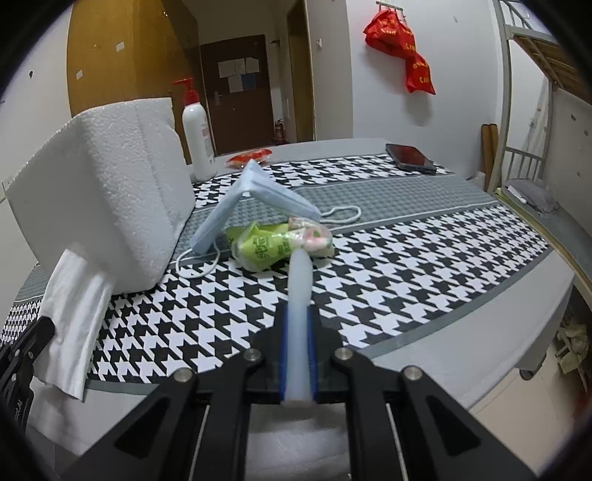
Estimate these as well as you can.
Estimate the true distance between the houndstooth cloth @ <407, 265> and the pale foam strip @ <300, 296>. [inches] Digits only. 4.2
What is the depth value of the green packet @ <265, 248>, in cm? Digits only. 16.5
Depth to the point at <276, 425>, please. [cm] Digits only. 9.3
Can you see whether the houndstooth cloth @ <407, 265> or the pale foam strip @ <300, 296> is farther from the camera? houndstooth cloth
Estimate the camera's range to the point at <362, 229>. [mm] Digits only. 221
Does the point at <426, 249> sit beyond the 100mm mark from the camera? Yes
